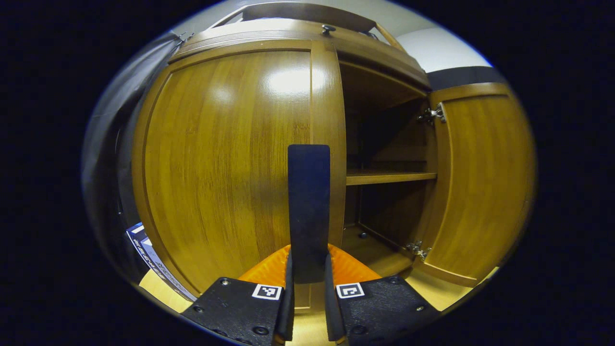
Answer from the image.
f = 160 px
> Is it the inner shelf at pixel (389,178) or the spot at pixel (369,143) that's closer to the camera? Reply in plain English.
Looks like the inner shelf at pixel (389,178).
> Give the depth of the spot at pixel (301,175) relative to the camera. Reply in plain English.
Estimated at 10.3 cm.
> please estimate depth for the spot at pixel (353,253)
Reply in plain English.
Its depth is about 39.6 cm.
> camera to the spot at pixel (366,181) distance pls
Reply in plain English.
19.4 cm or so.
